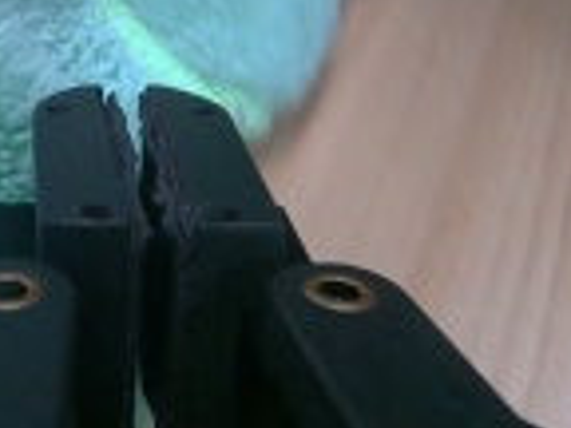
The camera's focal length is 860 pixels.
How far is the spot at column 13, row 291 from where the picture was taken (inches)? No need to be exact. approximately 3 inches
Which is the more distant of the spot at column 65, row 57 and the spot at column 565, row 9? the spot at column 565, row 9
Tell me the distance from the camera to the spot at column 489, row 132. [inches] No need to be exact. approximately 7 inches
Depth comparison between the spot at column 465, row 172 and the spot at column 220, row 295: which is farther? the spot at column 465, row 172
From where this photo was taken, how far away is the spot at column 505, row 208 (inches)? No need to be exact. approximately 6 inches
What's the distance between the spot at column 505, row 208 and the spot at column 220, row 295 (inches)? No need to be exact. approximately 3 inches
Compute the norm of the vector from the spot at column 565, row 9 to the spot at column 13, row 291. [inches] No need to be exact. approximately 6 inches
